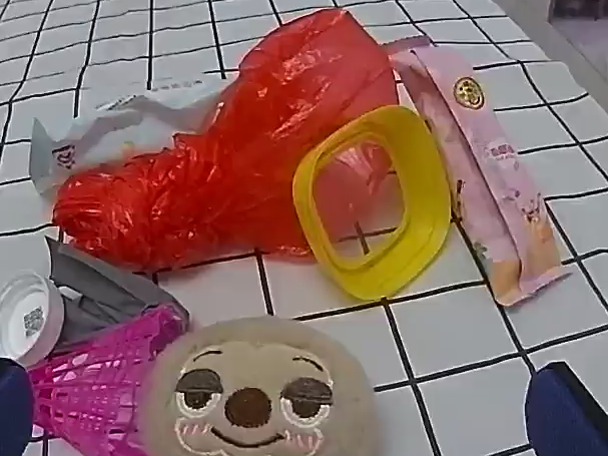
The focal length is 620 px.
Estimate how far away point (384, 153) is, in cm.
26.5
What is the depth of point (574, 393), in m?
0.09
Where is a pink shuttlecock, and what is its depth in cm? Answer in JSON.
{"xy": [88, 388], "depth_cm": 18.7}
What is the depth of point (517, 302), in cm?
24.2
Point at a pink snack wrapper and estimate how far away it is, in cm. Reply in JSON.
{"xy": [500, 206], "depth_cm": 24.4}
